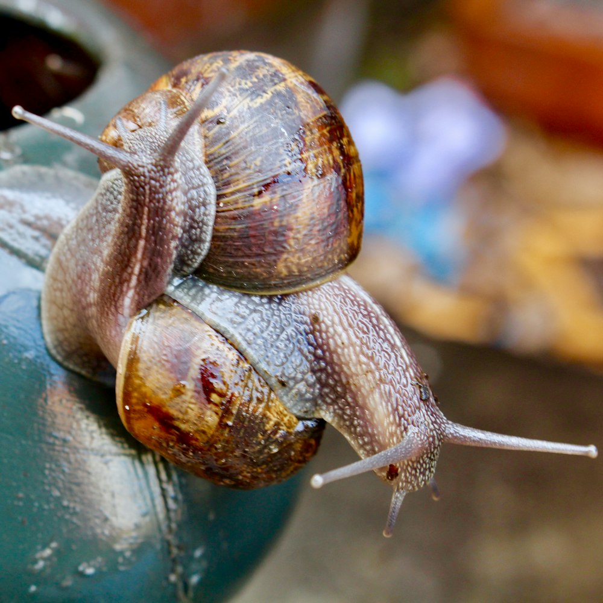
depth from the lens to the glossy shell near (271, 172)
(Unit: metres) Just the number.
0.132
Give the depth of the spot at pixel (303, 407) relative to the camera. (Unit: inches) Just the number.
5.5
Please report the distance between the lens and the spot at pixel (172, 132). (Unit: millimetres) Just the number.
131
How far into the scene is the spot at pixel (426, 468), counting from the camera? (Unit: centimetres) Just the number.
14.3
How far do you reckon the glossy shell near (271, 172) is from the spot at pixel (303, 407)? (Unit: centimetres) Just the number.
2.9
